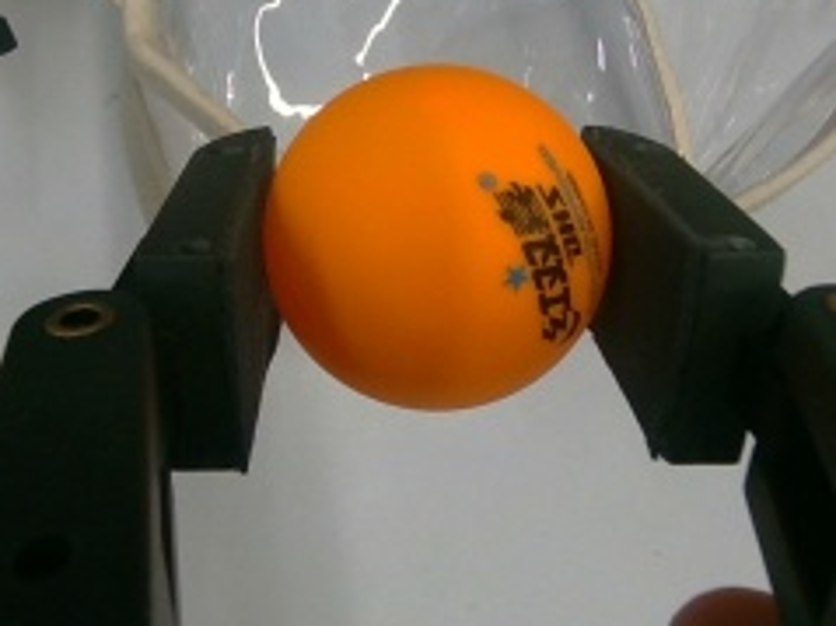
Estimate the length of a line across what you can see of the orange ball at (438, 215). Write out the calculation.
Real size ≈ 4.3 cm
Edges: (438, 68), (438, 410)
Size in the image = 410 - 68 = 342 px
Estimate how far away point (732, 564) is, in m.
0.30
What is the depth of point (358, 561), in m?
0.31
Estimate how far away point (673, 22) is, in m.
0.36
